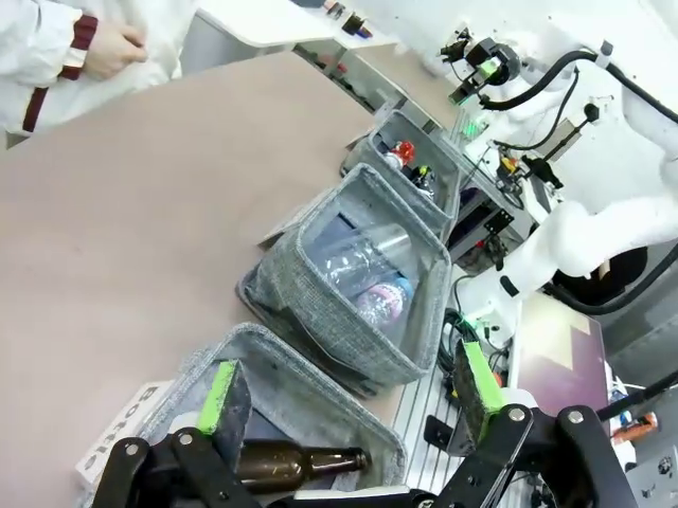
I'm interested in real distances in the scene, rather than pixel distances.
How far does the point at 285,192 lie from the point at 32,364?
43.6 cm

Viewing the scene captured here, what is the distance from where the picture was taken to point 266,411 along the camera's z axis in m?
0.369

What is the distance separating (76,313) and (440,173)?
0.839 metres

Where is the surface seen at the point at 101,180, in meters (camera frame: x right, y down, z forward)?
(-0.291, -0.097, 0.399)

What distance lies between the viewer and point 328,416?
0.384 m

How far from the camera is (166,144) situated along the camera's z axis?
1.626 feet

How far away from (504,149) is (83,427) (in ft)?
7.217

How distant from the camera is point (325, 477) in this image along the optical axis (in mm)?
356

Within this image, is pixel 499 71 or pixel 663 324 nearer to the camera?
pixel 499 71

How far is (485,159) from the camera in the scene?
1.804 meters

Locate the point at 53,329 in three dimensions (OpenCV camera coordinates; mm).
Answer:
(-268, 65, 285)

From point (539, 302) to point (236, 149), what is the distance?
0.985 m

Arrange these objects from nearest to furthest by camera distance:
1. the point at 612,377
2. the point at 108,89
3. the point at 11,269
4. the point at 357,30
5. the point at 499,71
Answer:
the point at 11,269
the point at 108,89
the point at 499,71
the point at 612,377
the point at 357,30

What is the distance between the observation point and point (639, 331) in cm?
243.0

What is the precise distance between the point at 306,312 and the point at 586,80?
295.6cm

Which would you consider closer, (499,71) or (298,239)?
(298,239)

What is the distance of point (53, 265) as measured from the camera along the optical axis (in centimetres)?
31.5

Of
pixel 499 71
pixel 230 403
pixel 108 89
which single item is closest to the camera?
pixel 230 403

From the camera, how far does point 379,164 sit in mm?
669

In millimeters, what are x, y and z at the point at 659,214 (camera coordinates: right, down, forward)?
(660, -94, 589)

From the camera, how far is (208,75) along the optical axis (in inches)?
25.57

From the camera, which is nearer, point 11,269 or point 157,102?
point 11,269

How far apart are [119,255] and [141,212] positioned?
0.069 m
